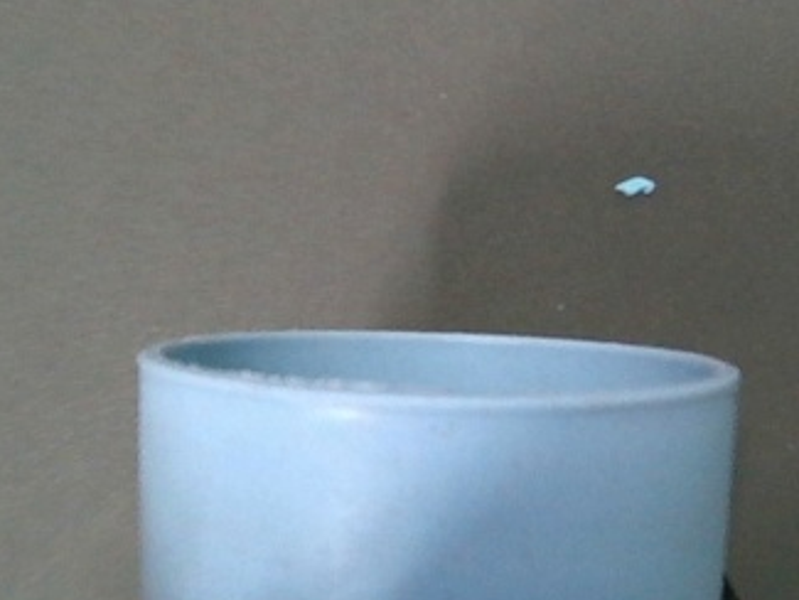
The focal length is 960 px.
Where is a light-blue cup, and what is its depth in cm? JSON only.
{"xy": [433, 554], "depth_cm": 8.9}
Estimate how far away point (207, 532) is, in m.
0.096
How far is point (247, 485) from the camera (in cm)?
9.3
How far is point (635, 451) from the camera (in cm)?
9.5
